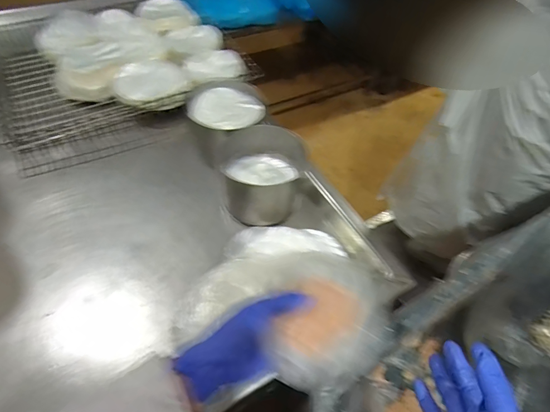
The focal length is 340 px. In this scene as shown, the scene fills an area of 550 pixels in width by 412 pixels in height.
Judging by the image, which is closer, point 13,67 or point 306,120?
point 13,67

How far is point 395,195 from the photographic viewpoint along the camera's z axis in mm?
1030

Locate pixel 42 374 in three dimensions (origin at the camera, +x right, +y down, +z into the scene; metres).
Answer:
(-0.290, 0.211, 0.432)

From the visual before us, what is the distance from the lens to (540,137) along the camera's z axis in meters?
0.648

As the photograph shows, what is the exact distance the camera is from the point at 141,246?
0.562 metres

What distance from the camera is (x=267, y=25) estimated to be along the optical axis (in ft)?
5.381

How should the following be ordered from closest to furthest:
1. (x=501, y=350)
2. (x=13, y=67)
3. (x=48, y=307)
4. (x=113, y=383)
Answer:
(x=113, y=383), (x=48, y=307), (x=501, y=350), (x=13, y=67)

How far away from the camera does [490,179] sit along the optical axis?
2.596 ft

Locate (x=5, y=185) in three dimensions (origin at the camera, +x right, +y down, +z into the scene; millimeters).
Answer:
(-476, -37, 611)

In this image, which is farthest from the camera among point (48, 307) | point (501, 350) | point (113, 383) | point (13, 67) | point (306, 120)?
point (306, 120)

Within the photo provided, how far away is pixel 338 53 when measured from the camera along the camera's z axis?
2447 mm

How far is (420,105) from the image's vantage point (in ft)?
6.619

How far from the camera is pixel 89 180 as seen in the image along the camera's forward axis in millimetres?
634

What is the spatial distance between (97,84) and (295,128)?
135.0 centimetres

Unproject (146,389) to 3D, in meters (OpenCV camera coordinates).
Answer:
(-0.111, 0.159, 0.298)

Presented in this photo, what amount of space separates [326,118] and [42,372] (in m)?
1.886

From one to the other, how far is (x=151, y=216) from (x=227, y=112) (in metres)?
0.236

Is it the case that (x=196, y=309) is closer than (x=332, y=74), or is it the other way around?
(x=196, y=309)

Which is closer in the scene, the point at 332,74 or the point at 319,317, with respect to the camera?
the point at 319,317

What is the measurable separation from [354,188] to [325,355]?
1.397m

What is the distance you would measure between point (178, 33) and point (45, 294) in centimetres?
69.0

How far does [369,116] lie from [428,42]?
54.7 centimetres

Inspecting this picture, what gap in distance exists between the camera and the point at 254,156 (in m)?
0.640
